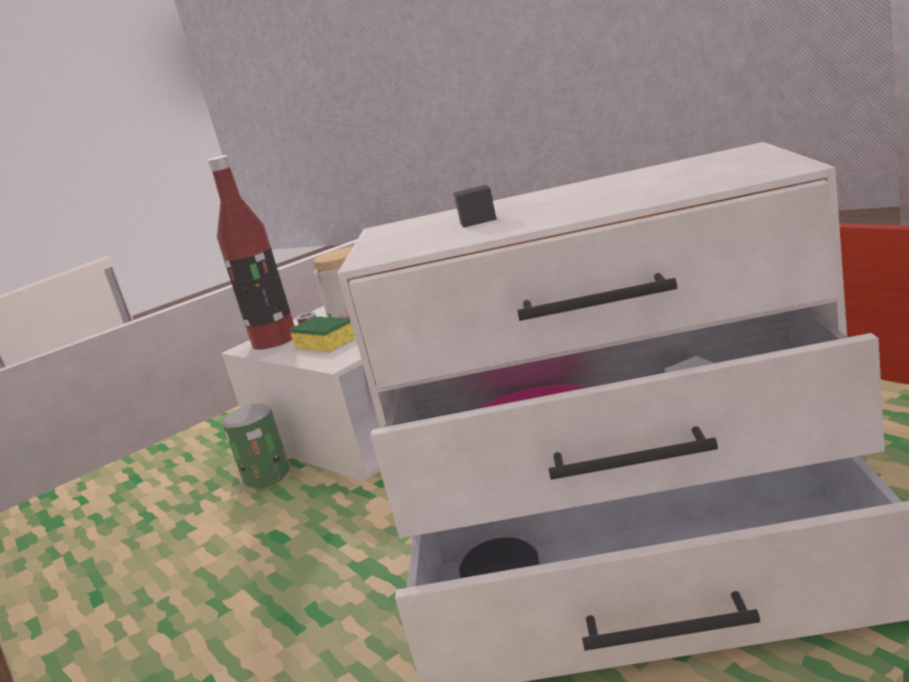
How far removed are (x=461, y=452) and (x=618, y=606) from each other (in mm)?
190

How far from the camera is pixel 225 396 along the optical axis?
1.820m

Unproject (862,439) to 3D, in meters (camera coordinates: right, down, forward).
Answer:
(0.363, 0.088, 0.738)

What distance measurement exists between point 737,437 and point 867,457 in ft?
1.081

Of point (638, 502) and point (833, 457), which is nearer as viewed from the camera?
point (833, 457)

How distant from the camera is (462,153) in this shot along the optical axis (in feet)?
17.462

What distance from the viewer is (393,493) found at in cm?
76.9

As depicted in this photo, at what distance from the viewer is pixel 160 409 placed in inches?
68.43

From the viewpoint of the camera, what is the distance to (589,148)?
15.807 ft

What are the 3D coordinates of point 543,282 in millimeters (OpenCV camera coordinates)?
(84, -55, 781)

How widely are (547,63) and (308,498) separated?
4.077 meters

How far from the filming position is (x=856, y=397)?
0.724 meters

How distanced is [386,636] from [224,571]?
0.951 feet

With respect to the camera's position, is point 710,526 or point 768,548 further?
point 710,526

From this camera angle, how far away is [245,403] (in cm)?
136.1

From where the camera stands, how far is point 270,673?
84.4cm

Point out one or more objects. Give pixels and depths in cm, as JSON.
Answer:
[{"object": "block", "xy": [474, 206], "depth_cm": 85.7}, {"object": "bottle", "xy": [250, 264], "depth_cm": 127.4}]

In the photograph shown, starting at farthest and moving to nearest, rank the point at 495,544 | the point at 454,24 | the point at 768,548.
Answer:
the point at 454,24
the point at 495,544
the point at 768,548
